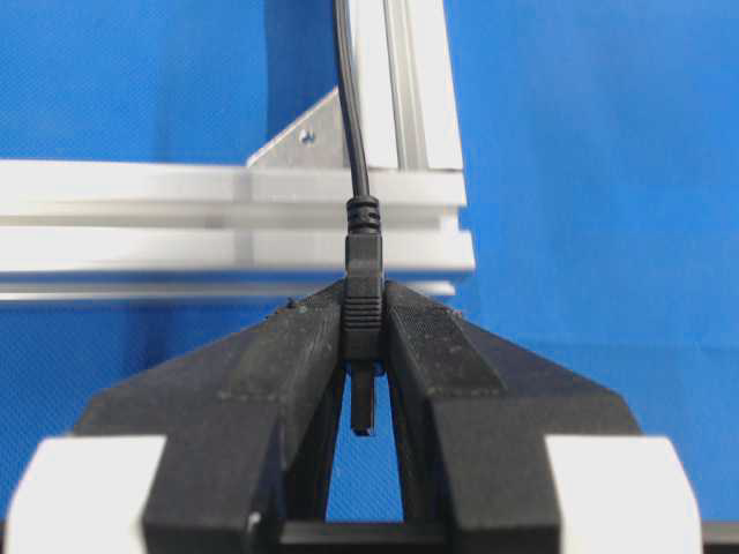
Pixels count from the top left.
| viewer distance to the spot at 527,19 | 10.6in |
| the spot at 506,107 z-depth | 10.0in |
| est. distance the spot at 88,276 to the spot at 340,132 | 3.1in |
| the spot at 527,19 ↔ the spot at 117,380 distance | 7.5in |
| estimated depth of the spot at 88,276 | 7.2in |
| straight-line distance the spot at 510,451 to the spot at 367,143 | 5.8in |
| the spot at 367,143 camera range | 8.1in |
| distance from camera to the spot at 340,132 | 8.3in |
